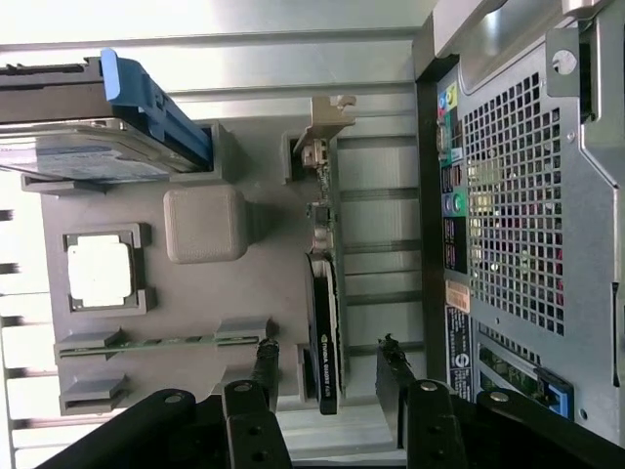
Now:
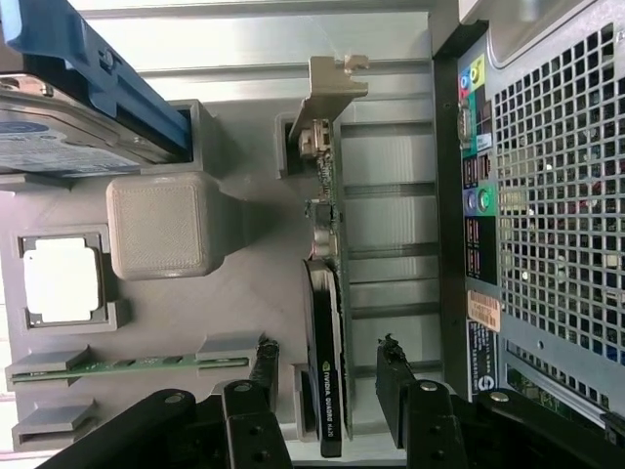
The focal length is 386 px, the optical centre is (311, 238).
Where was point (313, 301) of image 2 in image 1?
[314, 287]
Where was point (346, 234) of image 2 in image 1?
[341, 232]
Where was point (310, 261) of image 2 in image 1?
[311, 254]
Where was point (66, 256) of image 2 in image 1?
[104, 250]
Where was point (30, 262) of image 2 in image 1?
[73, 255]
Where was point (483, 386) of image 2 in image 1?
[460, 363]
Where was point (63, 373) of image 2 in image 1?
[102, 349]
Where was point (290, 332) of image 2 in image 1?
[294, 315]
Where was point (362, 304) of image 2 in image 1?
[356, 292]
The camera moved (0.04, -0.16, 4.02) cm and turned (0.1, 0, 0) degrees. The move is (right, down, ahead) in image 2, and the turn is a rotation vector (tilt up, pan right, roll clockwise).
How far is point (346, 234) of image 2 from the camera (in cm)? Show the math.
In image 1: (341, 232)
Lens distortion: small
Without the rotation = (341, 232) rotated by (-0.1, 0, 0) degrees = (341, 233)
Disparity in x = 341 - 346 = -5 px, too small to triangulate
Depth ≈ 24.9 cm
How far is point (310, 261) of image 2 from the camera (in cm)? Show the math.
In image 1: (311, 254)
Lens distortion: small
Without the rotation = (311, 254) rotated by (-0.1, 0, 0) degrees = (311, 255)
Disparity in y = 255 - 261 = -6 px, too small to triangulate
Depth ≈ 18.9 cm
